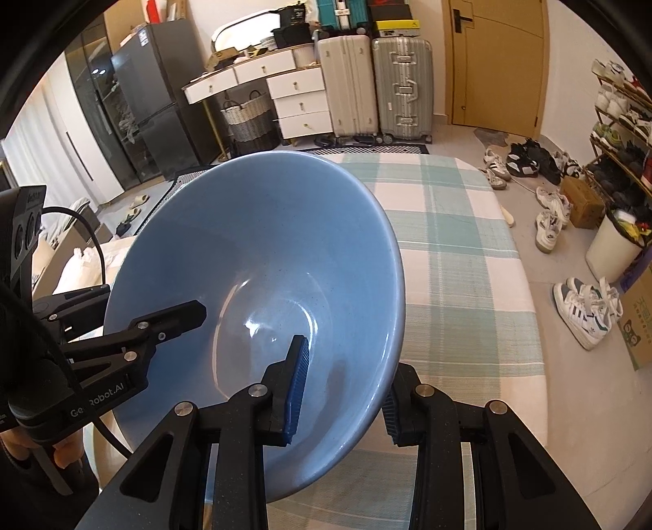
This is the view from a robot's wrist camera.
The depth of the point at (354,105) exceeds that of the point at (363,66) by 21.9 cm.
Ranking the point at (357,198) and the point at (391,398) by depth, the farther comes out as the point at (357,198).
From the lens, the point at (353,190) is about 10.1 cm away.
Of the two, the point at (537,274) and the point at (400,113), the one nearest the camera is the point at (537,274).
